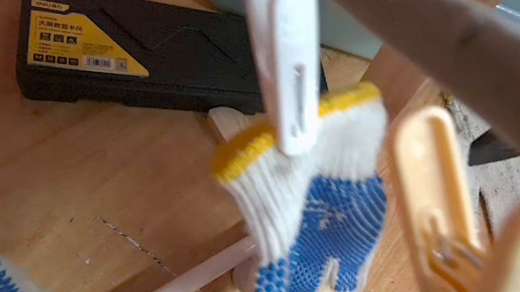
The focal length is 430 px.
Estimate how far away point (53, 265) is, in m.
0.28
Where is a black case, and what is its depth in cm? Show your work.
Pixel: (145, 50)
Endpoints: (136, 107), (144, 0)
Size in pixels = sqrt((144 - 136)^2 + (107 - 0)^2) = 107 px
True size ≈ 9.1 cm
Distance = focal length * true size / size in pixels = 430 * 9.1 / 107 = 36.6 cm
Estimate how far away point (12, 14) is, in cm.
33.8
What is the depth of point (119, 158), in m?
0.33
